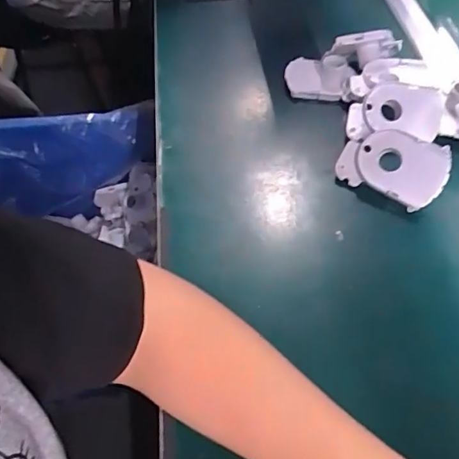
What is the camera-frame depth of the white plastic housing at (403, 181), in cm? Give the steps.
Opposite edges: (347, 142), (444, 185)
Actual size parallel to the image plane ≈ 10.8 cm
Size in pixels = √((444 - 347)² + (185 - 142)²) = 106 px
Focal length ≈ 490 px
Depth = focal length · actual size / size in pixels = 490 · 10.8 / 106 = 49.9 cm
